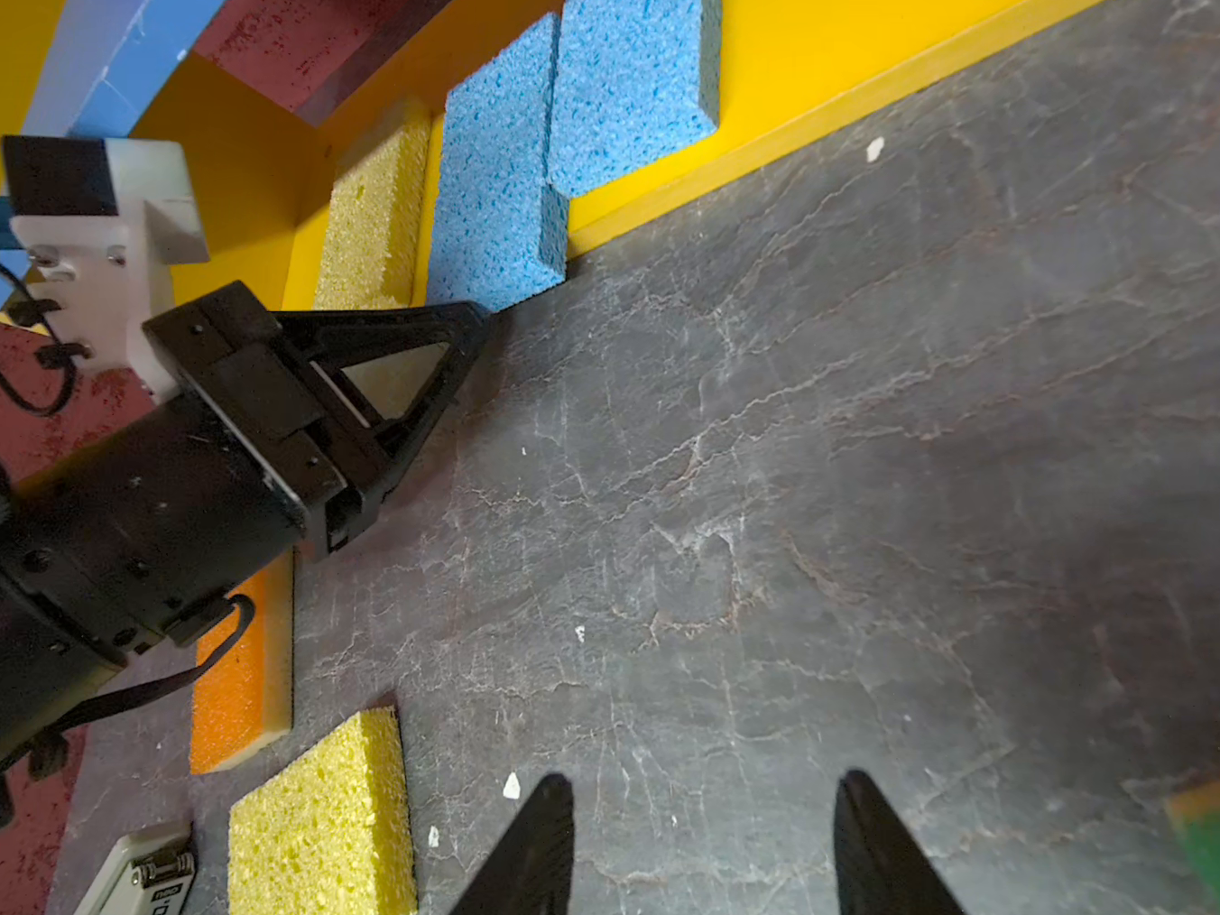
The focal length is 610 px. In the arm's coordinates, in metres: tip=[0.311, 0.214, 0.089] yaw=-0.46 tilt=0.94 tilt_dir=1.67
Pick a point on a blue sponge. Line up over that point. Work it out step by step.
Blue sponge: pixel (642, 23)
Going straight down, the gripper lands at: (874, 756)
Gap right in the image ≈ -0.059 m
Gap up in the image ≈ 0.239 m
Image right, in the arm's axes = (cos(yaw), sin(yaw)) = (cos(-0.46), sin(-0.46)) = (0.896, -0.444)
Image up, in the arm's axes = (-sin(yaw), cos(yaw)) = (0.444, 0.896)
Move = gap right · image right + gap up · image up = -0.059 · (0.896, -0.444) + 0.239 · (0.444, 0.896) = (0.053, 0.240) m
New position = tip + move = (0.311, 0.214) + (0.053, 0.240) = (0.364, 0.454) m
Length of the move = √(0.053² + 0.240²) = 0.246 m
Already lined up (within 0.02 m)? 0.246 ≥ 0.02, so no
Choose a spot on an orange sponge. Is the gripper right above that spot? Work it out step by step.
Orange sponge: pixel (244, 689)
Going straight down, the gripper lands at: (874, 756)
Gap right in the image ≈ -0.319 m
Gap up in the image ≈ 0.006 m
Image right, in the arm's axes = (cos(yaw), sin(yaw)) = (cos(-0.46), sin(-0.46)) = (0.896, -0.444)
Image up, in the arm's axes = (-sin(yaw), cos(yaw)) = (0.444, 0.896)
Move = gap right · image right + gap up · image up = -0.319 · (0.896, -0.444) + 0.006 · (0.444, 0.896) = (-0.283, 0.147) m
New position = tip + move = (0.311, 0.214) + (-0.283, 0.147) = (0.028, 0.361) m
Length of the move = √((-0.283)² + 0.147²) = 0.319 m
Lined up (within 0.02 m)? 0.319 ≥ 0.02, so no
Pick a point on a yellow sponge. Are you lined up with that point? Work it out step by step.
Yellow sponge: pixel (322, 863)
Going straight down, the gripper lands at: (874, 756)
Gap right in the image ≈ -0.228 m
Gap up in the image ≈ -0.055 m
Image right, in the arm's axes = (cos(yaw), sin(yaw)) = (cos(-0.46), sin(-0.46)) = (0.896, -0.444)
Image up, in the arm's axes = (-sin(yaw), cos(yaw)) = (0.444, 0.896)
Move = gap right · image right + gap up · image up = -0.228 · (0.896, -0.444) + (-0.055) · (0.444, 0.896) = (-0.229, 0.052) m
New position = tip + move = (0.311, 0.214) + (-0.229, 0.052) = (0.082, 0.266) m
Length of the move = √((-0.229)² + 0.052²) = 0.235 m
Lined up (within 0.02 m)? 0.235 ≥ 0.02, so no
